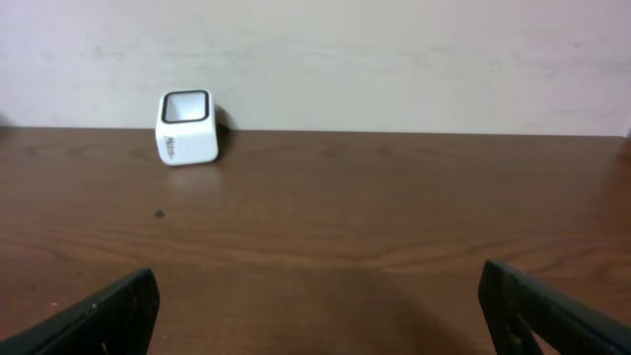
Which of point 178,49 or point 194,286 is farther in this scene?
point 178,49

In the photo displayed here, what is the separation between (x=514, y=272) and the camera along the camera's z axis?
3.18 inches

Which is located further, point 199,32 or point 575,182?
point 199,32

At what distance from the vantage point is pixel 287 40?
1.707 ft

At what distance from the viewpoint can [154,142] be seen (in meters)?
0.567

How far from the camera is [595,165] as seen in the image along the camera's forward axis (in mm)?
485

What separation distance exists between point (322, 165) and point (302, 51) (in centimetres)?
19.5

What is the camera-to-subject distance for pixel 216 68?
1.810 feet

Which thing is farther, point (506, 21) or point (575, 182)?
point (506, 21)

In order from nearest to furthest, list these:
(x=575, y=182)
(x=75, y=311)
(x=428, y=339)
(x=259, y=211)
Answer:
(x=75, y=311) < (x=428, y=339) < (x=259, y=211) < (x=575, y=182)

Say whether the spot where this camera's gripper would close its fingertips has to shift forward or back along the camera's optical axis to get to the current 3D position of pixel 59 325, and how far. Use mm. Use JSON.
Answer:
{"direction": "back", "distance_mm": 31}

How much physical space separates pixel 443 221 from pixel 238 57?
412mm

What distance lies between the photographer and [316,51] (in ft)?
1.724

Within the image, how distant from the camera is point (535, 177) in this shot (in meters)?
0.459

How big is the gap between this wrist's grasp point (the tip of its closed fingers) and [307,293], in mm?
210

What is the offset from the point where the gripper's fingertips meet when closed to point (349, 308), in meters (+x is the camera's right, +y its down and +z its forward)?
(0.032, 0.080, 0.184)

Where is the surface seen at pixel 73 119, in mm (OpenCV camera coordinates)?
(-472, -111, 625)

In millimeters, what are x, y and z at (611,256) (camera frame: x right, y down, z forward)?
(307, 83, 325)

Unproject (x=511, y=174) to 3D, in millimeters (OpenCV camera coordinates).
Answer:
(291, -3, 465)

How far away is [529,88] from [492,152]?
0.127 metres

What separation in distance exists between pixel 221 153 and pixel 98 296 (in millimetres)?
472

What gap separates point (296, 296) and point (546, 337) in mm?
241

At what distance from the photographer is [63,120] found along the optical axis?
0.627 m

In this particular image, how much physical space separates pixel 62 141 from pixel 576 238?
79.1 centimetres

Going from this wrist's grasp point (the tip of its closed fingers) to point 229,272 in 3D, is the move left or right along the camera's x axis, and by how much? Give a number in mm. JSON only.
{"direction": "left", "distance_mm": 82}

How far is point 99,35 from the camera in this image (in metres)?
0.539

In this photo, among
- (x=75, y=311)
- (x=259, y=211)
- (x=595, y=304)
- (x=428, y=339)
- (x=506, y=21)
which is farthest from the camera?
(x=506, y=21)
